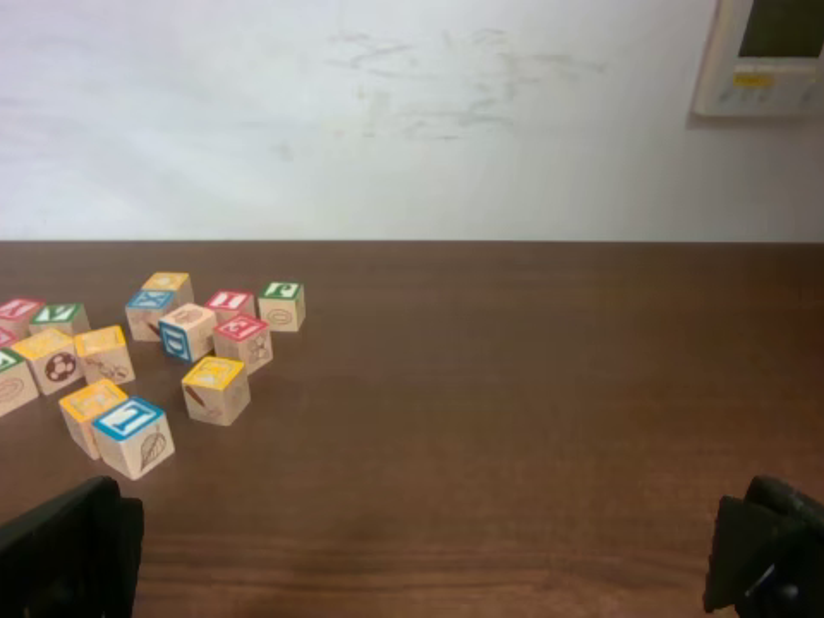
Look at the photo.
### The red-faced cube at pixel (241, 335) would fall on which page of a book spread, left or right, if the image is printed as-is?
left

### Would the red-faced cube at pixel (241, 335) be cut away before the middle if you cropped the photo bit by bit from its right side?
no

